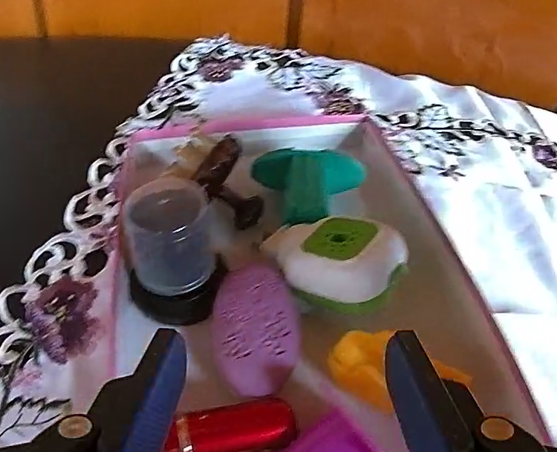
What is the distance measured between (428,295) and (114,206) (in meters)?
0.221

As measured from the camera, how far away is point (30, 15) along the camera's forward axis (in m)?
0.577

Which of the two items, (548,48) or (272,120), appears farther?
(548,48)

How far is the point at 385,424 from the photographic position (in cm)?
20.6

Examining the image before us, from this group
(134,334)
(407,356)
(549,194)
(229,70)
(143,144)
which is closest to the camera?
(407,356)

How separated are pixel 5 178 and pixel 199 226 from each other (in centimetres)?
22.7

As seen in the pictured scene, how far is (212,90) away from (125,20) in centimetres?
24.8

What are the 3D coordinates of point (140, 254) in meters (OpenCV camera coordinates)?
(-0.068, 0.015, 0.220)

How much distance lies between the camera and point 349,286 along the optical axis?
0.710ft

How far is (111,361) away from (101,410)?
0.126 meters

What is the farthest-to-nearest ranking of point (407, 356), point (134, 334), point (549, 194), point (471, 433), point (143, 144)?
point (549, 194) > point (143, 144) > point (134, 334) > point (407, 356) > point (471, 433)

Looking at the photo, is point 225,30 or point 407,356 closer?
point 407,356

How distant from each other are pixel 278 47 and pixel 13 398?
50.7cm

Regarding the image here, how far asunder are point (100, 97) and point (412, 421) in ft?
1.440

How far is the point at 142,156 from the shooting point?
13.11 inches

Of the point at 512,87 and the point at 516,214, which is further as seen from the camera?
the point at 512,87

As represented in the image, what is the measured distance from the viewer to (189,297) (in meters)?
0.236

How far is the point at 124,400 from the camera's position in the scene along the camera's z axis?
87mm

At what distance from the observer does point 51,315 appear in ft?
0.794

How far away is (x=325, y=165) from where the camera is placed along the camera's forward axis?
0.295 meters

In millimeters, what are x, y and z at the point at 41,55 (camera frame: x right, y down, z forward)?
(-320, -229, 526)

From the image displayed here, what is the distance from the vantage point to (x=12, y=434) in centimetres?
18.6

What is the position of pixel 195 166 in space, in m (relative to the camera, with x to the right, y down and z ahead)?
(-0.048, -0.035, 0.262)
